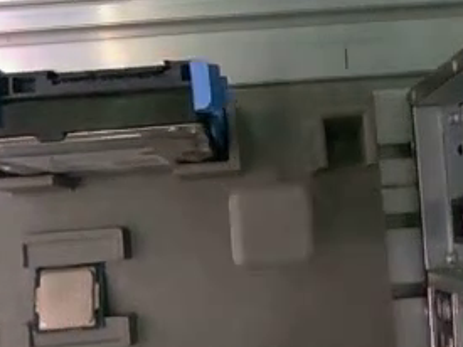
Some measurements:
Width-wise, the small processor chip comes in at 1.4 in.
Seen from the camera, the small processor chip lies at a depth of 14.1 in.
